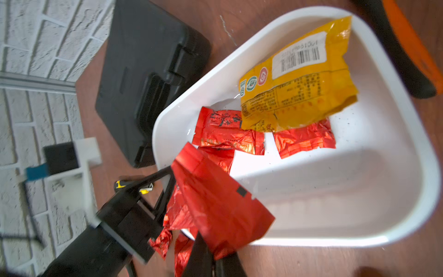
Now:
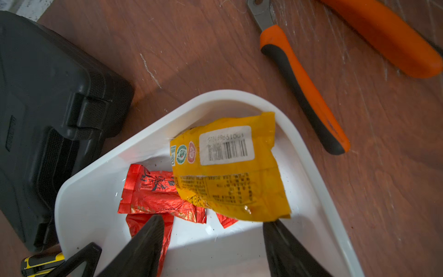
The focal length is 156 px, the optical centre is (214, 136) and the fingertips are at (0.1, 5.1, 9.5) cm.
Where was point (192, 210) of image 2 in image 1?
[252, 143]
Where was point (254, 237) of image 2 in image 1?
[310, 170]
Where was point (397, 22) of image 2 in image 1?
out of view
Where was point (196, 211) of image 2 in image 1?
[255, 145]
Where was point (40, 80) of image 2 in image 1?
[149, 37]
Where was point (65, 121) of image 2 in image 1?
[167, 67]
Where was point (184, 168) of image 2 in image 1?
[253, 93]
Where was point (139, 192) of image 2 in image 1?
[208, 127]
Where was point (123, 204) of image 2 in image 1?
[195, 138]
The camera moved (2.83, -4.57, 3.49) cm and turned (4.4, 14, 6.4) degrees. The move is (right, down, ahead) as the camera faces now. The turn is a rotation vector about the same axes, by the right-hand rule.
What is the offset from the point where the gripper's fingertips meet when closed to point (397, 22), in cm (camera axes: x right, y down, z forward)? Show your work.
Same point in image 1: out of view, so can't triangulate
Depth ≈ 10.2 cm
Right of the camera ≈ 12.1 cm
Down from the camera ≈ -7.0 cm
Offset = (right, down, depth) - fingertips = (12.1, -7.0, 10.2) - (0.1, 5.1, 9.5) = (12.0, -12.1, 0.7) cm
Between the fingers? no
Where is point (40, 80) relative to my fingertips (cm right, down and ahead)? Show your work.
Same point in image 1: (149, 37)
Lens distortion: small
Without the rotation = (149, 37) rotated by (-4.4, -14, -6.4) degrees = (91, 50)
Shift in x = 91 - 40 = 51 px
Pixels from centre = 91 - 214 = -123 px
Depth = (focal length * move right - pixels from centre * move ahead) / shift = (156 * 2.83 - (-123) * 3.49) / 51 = (441.48 - (-429.27)) / 51 = 870.75 / 51 = 17.1 cm
Right of the camera ≈ -19.2 cm
Down from the camera ≈ -5.7 cm
Offset = (right, down, depth) - fingertips = (-19.2, -5.7, 17.1) - (0.1, 5.1, 9.5) = (-19.3, -10.8, 7.6) cm
Between the fingers? no
